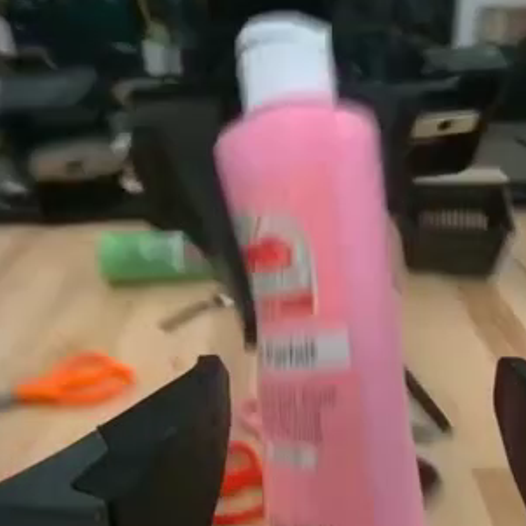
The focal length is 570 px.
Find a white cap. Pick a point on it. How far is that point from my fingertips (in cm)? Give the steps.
Where the fingertips would meet: at (374, 383), depth: about 11.0 cm
White cap: at (282, 56), depth: about 15.6 cm
Forward = object depth - fingertip depth = 15.6 - 11.0 = 4.6 cm
Right of the fingertips: about -2.1 cm
Down from the fingertips: about -8.2 cm
Total distance = sqrt(forward^2 + right^2 + down^2) = sqrt(4.6^2 + (-2.1)^2 + (-8.2)^2) = 9.6 cm
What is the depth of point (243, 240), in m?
0.158
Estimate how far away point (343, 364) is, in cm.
14.7
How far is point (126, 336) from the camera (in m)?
0.462
